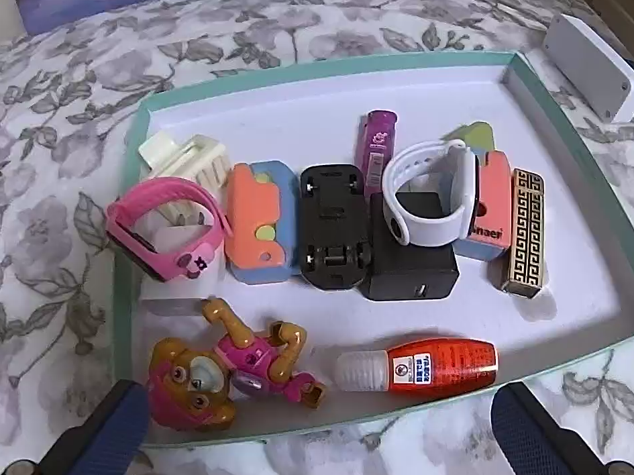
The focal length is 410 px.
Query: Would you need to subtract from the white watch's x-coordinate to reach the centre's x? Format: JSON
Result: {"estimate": "yes"}
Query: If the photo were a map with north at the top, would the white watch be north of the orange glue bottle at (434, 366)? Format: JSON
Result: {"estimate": "yes"}
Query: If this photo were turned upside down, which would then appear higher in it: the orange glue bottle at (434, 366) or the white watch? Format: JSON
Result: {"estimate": "the orange glue bottle"}
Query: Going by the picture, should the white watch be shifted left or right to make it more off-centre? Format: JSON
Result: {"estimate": "right"}
